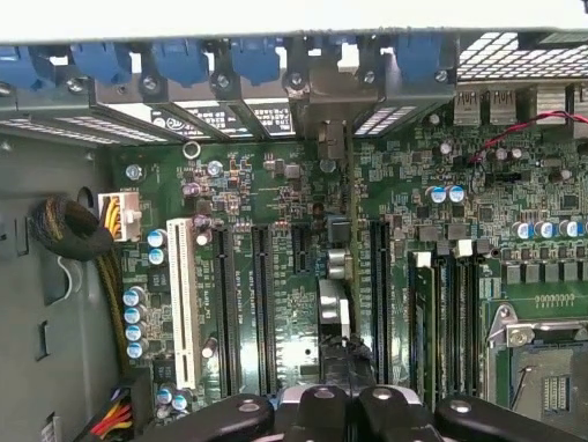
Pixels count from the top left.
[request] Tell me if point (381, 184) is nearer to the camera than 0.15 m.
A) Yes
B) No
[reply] B
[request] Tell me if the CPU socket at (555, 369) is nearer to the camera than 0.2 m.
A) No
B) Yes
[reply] A
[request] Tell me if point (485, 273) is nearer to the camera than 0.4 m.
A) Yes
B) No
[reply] A
